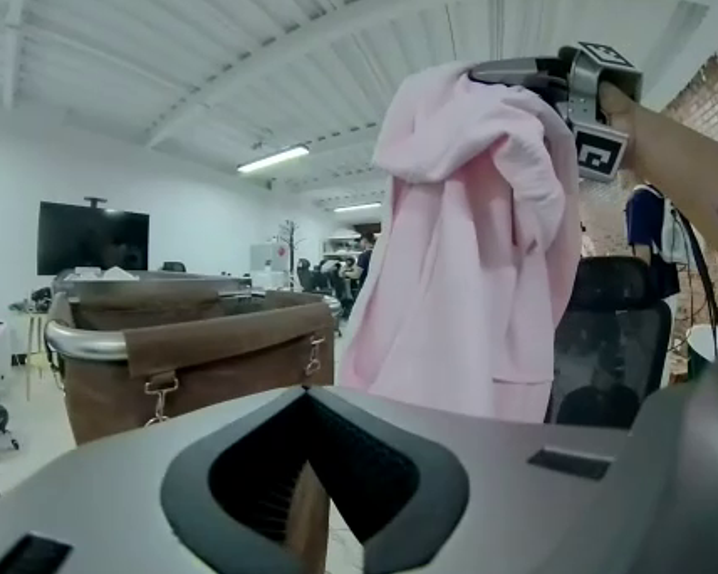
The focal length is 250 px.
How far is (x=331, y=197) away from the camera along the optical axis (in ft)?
15.310

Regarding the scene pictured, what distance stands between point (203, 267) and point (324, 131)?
2.740 m

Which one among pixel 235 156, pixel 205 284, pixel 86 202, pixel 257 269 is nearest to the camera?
pixel 205 284

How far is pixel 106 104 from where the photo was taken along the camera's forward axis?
1.473 meters

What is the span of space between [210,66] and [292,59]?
83.7cm

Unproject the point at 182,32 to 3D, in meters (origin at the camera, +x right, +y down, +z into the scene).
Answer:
(-1.252, -1.934, 1.041)

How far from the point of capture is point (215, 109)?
2157mm

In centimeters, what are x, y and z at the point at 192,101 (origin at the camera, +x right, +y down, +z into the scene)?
(-164.3, -189.8, 180.7)

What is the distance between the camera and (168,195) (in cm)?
275.9

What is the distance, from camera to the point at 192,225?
3.176 m

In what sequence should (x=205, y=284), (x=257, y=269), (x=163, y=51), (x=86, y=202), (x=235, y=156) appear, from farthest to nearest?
(x=257, y=269) > (x=235, y=156) > (x=86, y=202) > (x=163, y=51) > (x=205, y=284)

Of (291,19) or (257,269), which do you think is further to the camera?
(257,269)

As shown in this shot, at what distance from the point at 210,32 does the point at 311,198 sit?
3.445 meters

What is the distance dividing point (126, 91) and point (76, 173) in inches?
44.93

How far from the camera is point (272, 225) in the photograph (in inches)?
186.56

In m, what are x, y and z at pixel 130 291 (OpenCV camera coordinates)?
(-0.411, 0.020, 0.348)

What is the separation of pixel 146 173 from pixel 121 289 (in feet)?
11.351

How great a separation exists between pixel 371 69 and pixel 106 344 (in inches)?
107.54

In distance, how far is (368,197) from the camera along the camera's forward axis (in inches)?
183.75

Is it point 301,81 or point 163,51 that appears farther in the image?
point 301,81

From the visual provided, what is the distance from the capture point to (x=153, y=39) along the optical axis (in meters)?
0.991

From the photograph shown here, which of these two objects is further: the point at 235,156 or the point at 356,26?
the point at 235,156

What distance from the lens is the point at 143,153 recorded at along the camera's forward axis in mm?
2295
